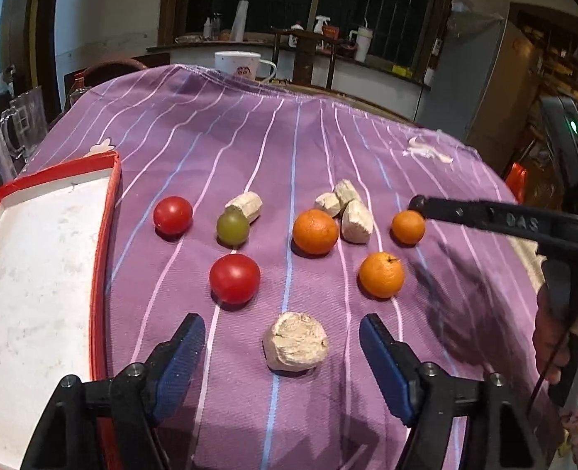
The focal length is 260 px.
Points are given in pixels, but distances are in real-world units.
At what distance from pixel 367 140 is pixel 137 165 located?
364 mm

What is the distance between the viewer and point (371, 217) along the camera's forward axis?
22.0 cm

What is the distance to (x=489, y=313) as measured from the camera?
186mm

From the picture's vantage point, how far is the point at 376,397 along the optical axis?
125mm

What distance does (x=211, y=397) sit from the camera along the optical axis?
0.11 metres

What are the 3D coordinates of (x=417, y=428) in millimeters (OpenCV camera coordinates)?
(34, 50, 46)

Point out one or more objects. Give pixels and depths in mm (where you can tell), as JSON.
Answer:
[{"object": "red-rimmed white tray", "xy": [27, 293]}, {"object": "purple striped cloth", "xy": [284, 144], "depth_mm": 336}, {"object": "green grape", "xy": [233, 229], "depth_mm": 184}, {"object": "white mug", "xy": [242, 65], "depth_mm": 443}]

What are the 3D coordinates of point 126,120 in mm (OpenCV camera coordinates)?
(-257, -188, 317)

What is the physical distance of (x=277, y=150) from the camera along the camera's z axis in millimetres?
320

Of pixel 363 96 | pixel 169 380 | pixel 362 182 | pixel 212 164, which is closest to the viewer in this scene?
pixel 169 380

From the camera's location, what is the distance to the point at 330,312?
6.50 inches

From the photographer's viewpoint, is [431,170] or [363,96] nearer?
[431,170]

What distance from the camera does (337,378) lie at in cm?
13.3

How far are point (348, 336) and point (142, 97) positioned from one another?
0.51 metres

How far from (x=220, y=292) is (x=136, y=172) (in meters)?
0.20

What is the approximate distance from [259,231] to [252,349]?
10.0 centimetres

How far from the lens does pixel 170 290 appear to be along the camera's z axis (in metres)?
0.15

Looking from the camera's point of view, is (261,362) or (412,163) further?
(412,163)
